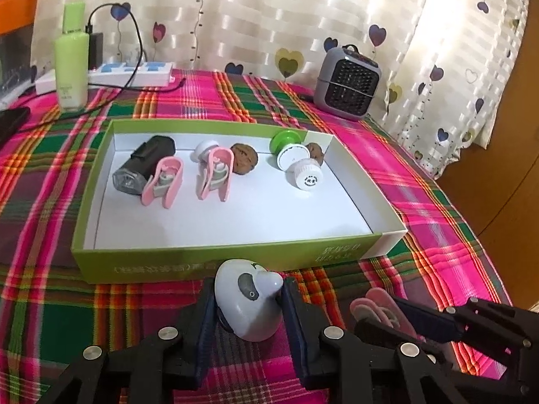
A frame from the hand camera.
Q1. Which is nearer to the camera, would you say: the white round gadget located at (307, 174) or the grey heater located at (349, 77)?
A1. The white round gadget.

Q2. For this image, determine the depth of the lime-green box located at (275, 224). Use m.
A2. 0.204 m.

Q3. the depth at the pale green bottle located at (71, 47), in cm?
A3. 19.8 cm.

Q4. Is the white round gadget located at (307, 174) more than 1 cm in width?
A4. Yes.

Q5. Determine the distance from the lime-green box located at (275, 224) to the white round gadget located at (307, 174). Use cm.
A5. 6.1 cm.

